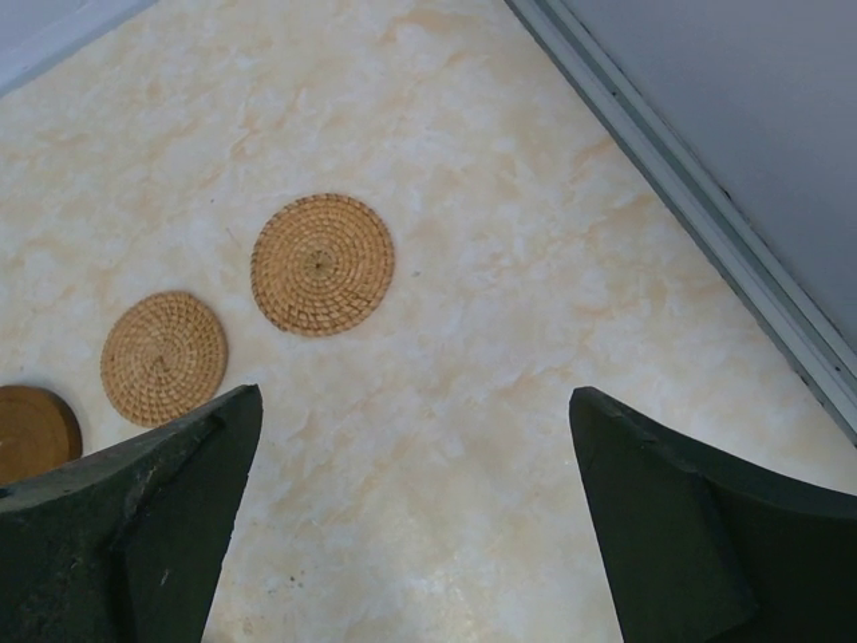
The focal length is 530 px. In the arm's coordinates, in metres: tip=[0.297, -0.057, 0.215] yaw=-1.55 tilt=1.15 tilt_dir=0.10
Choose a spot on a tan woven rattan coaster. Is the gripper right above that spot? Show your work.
Tan woven rattan coaster: pixel (323, 255)
Spot straight below the gripper: (471, 438)
Error right in the image ≈ -0.103 m
Error up in the image ≈ 0.129 m
Image right, in the arm's axes = (cos(yaw), sin(yaw)) = (cos(-1.55), sin(-1.55)) = (0.021, -1.000)
Image up, in the arm's axes = (-sin(yaw), cos(yaw)) = (1.000, 0.021)
Move = error right × image right + error up × image up = -0.103 × (0.021, -1.000) + 0.129 × (1.000, 0.021) = (0.127, 0.106) m
Goal = tip + move = (0.297, -0.057) + (0.127, 0.106) = (0.424, 0.049) m
Distance to move = √(0.127² + 0.106²) = 0.165 m
Lined up (within 0.02 m)? 0.165 ≥ 0.02, so no
